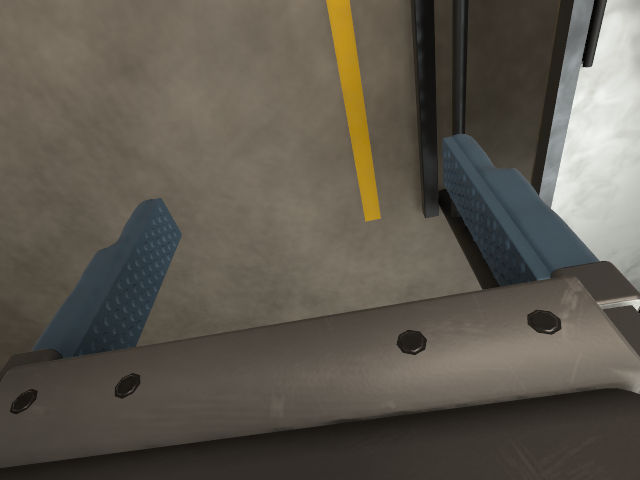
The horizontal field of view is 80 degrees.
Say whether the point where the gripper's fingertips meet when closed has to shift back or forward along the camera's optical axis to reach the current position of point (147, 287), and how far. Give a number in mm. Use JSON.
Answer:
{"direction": "back", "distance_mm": 21}

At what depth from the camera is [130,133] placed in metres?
1.408

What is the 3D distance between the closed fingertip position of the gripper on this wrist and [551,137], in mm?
586

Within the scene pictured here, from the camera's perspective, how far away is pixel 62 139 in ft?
4.630

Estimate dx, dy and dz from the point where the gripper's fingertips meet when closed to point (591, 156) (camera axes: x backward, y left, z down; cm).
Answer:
(-49.5, -46.9, -12.2)

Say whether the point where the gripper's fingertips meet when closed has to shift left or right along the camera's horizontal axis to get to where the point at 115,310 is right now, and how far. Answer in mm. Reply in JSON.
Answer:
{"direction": "left", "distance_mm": 54}

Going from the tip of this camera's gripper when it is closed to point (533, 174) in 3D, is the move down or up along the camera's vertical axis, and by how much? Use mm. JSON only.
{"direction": "up", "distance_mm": 94}

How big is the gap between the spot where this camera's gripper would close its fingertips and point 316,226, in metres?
1.569

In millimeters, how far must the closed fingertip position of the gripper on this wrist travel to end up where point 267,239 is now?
1620

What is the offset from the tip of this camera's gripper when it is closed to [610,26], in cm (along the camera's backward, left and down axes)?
(-36.9, -40.5, -27.2)

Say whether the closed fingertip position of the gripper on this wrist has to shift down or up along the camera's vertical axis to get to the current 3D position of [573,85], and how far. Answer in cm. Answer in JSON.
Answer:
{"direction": "up", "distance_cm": 19.9}

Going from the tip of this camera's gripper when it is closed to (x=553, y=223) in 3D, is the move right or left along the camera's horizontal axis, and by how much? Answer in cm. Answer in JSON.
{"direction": "right", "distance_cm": 6.5}

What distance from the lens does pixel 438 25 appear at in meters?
1.229

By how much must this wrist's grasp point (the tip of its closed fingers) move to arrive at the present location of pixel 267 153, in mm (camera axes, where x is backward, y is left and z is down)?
(-1331, 197, -317)

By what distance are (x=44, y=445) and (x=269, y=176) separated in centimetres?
152.3

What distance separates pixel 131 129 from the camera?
4.590ft

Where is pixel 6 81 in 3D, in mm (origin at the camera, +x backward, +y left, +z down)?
(-1276, 1049, -531)

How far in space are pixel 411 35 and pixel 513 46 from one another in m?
0.353

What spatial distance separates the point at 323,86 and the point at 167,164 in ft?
2.216

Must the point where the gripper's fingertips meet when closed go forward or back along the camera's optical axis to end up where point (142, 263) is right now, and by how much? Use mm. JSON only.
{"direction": "back", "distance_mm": 21}
